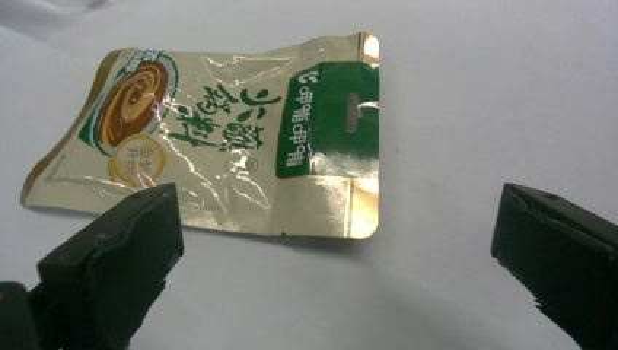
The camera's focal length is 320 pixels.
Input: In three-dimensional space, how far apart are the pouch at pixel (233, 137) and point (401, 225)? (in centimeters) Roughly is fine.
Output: 10 centimeters
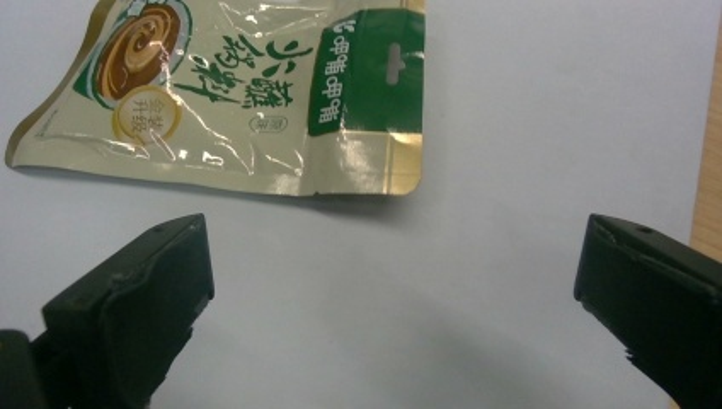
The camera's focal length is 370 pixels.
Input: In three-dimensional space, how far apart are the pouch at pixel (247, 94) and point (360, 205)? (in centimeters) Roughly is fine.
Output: 8 centimeters
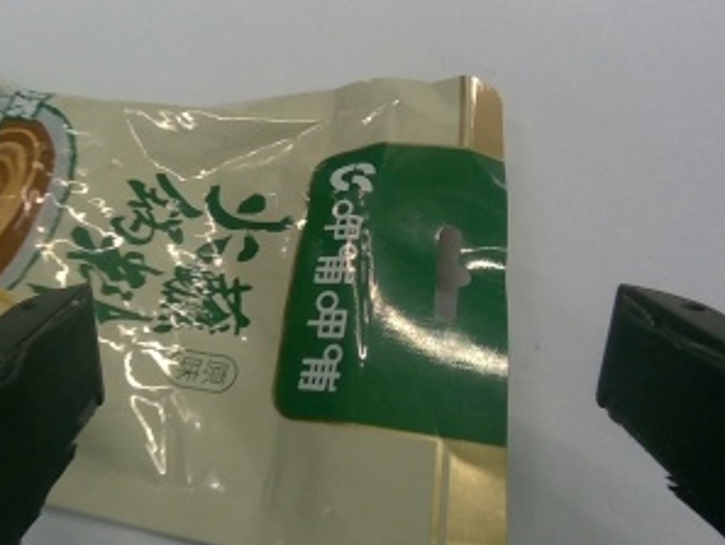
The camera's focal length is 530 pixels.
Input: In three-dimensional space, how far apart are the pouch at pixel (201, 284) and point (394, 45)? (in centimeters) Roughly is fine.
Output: 12 centimeters
